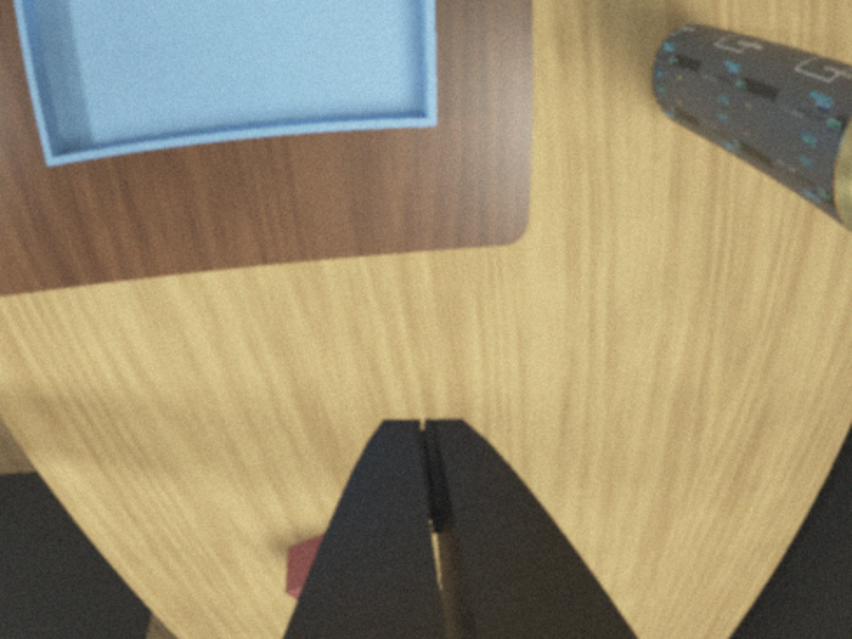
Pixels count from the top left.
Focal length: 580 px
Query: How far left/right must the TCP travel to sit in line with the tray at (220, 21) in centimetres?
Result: Left 7.3 centimeters
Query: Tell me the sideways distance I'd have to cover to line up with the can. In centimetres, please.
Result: Right 12.3 centimeters
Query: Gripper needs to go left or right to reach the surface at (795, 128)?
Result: Right
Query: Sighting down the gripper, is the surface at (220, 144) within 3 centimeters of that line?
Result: No
